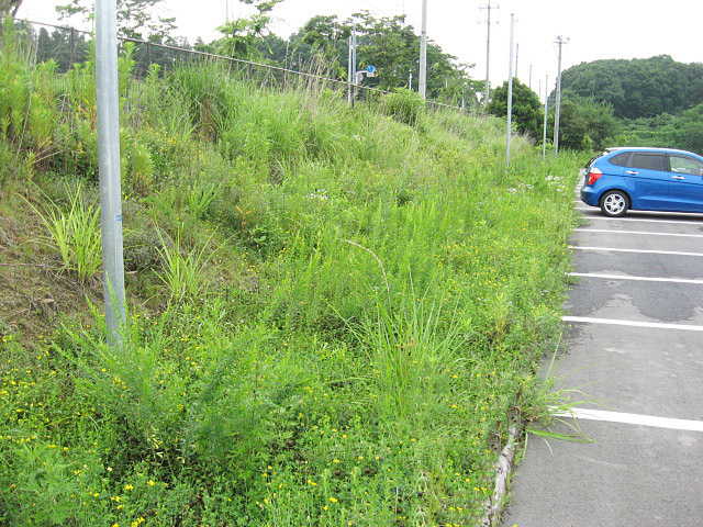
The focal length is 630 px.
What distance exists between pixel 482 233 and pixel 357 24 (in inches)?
1721

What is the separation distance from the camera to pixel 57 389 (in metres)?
3.88

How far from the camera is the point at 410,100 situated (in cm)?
1855

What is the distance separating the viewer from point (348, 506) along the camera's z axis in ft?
10.3

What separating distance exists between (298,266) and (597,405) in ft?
9.71

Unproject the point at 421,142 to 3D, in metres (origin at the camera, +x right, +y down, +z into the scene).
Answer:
(1.86, -3.24, 16.92)

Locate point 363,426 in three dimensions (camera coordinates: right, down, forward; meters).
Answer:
(0.07, 1.00, 3.88)

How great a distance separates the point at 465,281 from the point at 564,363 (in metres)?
1.57

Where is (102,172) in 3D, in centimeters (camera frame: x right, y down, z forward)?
(-143, -52, 365)

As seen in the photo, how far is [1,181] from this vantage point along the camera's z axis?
228 inches

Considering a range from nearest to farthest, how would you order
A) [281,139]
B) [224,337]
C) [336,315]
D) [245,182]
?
1. [224,337]
2. [336,315]
3. [245,182]
4. [281,139]

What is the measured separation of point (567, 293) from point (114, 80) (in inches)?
257

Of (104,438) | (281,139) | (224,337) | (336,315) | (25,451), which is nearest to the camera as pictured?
(25,451)

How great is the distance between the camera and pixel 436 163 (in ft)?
50.6

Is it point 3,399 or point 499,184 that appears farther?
point 499,184

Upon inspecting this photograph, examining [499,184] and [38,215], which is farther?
[499,184]

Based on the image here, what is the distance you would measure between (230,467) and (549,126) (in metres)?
52.4

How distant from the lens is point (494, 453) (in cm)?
377

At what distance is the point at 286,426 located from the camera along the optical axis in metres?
3.70

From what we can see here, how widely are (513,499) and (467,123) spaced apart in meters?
22.3

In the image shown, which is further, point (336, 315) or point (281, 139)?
point (281, 139)

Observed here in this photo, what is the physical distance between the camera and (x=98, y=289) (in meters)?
5.22

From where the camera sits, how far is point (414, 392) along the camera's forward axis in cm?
400
